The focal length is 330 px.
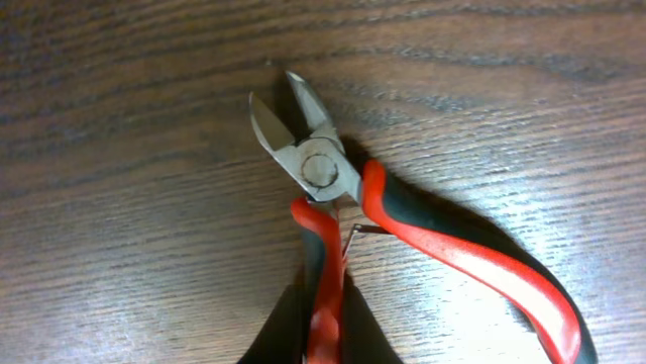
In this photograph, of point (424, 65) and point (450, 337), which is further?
point (450, 337)

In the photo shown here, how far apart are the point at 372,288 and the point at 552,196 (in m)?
0.054

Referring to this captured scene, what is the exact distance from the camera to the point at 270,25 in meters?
0.075

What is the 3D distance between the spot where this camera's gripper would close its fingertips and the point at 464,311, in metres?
0.043

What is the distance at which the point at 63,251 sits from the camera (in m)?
0.095

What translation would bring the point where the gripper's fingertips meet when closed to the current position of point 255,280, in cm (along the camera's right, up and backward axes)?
(-1.9, 0.6, -0.1)

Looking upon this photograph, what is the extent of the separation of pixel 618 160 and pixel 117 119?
0.417 ft

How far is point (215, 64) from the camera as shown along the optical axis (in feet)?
0.255

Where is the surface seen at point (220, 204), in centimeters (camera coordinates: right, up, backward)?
(-2.7, -0.6, -8.9)

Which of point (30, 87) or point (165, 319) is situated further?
point (165, 319)

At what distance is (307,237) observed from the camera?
0.087m

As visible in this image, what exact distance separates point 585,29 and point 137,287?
13.5 centimetres

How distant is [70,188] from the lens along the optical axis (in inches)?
3.48

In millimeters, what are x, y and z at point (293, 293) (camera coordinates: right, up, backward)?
(-7, -29, -84)

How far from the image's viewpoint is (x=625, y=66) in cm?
7.5

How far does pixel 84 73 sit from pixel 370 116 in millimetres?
71

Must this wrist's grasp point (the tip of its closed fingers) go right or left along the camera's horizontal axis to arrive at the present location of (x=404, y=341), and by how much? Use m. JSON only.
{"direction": "right", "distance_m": 0.026}

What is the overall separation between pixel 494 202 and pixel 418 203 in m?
0.021

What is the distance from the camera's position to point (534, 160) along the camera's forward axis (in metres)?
0.082

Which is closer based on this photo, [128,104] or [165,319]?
[128,104]

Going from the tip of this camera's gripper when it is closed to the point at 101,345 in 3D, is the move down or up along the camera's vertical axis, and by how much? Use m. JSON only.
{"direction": "down", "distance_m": 0.018}

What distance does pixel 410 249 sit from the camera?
0.298 feet

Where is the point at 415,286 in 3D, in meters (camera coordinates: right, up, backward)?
(0.028, -0.031, -0.094)

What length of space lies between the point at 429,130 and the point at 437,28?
0.023 metres

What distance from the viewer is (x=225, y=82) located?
0.258 ft
